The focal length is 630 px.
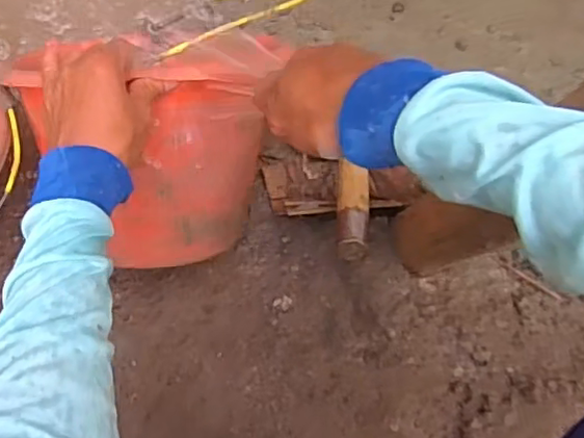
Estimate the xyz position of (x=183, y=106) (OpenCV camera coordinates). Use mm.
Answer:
(-89, -91, 500)

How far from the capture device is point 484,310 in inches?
28.49

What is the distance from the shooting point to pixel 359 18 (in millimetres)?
836

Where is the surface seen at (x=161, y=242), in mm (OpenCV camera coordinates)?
(-119, 21, 562)

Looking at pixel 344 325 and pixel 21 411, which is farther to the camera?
pixel 344 325

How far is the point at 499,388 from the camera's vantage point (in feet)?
2.215

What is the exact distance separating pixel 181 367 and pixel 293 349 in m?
0.111

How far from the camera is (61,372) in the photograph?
1.081ft

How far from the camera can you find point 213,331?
664 mm

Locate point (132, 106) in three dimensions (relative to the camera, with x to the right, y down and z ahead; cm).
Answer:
(-11.3, -7.9, 43.0)

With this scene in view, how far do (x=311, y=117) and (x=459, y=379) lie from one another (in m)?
0.403

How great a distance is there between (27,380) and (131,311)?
0.347 metres

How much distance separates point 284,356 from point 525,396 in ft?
0.728

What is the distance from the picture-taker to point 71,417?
32.3 cm

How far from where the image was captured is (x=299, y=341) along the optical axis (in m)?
0.675

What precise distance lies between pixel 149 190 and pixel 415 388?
320 mm

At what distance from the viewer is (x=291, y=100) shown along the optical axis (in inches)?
14.16

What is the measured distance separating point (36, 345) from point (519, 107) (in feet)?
0.879

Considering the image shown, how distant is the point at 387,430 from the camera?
0.656m
